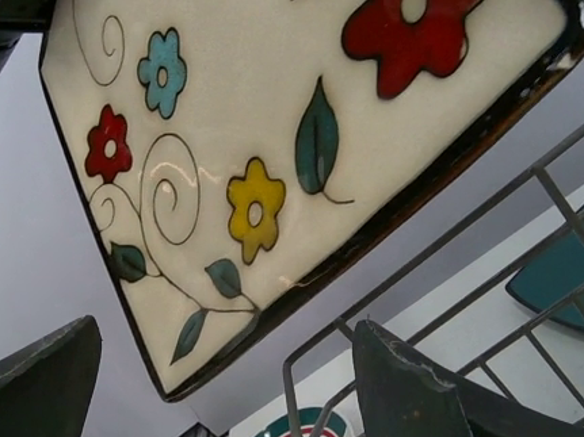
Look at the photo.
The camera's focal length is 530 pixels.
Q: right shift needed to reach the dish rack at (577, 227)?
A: yes
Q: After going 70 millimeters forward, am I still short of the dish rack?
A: yes
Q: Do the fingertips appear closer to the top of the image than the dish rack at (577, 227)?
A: no
